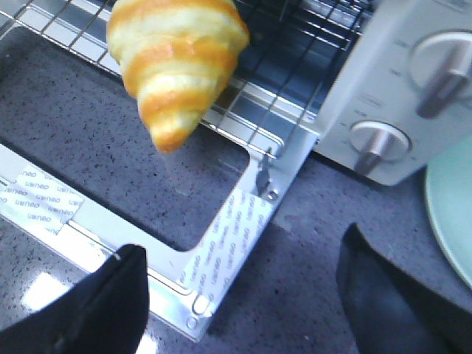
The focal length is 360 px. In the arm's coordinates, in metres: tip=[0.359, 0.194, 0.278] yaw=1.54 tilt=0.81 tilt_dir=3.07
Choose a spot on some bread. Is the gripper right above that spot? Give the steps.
Bread: pixel (175, 49)
Going straight down, the gripper lands at: (233, 310)
Error right in the image ≈ -0.033 m
Error up in the image ≈ 0.121 m
Image right, in the arm's axes = (cos(yaw), sin(yaw)) = (cos(1.54), sin(1.54)) = (0.031, 1.000)
Image up, in the arm's axes = (-sin(yaw), cos(yaw)) = (-1.000, 0.031)
Move = error right × image right + error up × image up = -0.033 × (0.031, 1.000) + 0.121 × (-1.000, 0.031) = (-0.122, -0.029) m
Target = tip + move = (0.359, 0.194) + (-0.122, -0.029) = (0.237, 0.165) m
Length of the move = √((-0.122)² + (-0.029)²) = 0.125 m
Lined up (within 0.02 m)? 0.125 ≥ 0.02, so no
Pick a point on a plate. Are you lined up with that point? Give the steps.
Plate: pixel (450, 169)
Going straight down, the gripper lands at: (233, 310)
Error right in the image ≈ 0.174 m
Error up in the image ≈ 0.102 m
Image right, in the arm's axes = (cos(yaw), sin(yaw)) = (cos(1.54), sin(1.54)) = (0.031, 1.000)
Image up, in the arm's axes = (-sin(yaw), cos(yaw)) = (-1.000, 0.031)
Move = error right × image right + error up × image up = 0.174 × (0.031, 1.000) + 0.102 × (-1.000, 0.031) = (-0.097, 0.177) m
Target = tip + move = (0.359, 0.194) + (-0.097, 0.177) = (0.262, 0.371) m
Length of the move = √((-0.097)² + 0.177²) = 0.202 m
Lined up (within 0.02 m)? 0.202 ≥ 0.02, so no
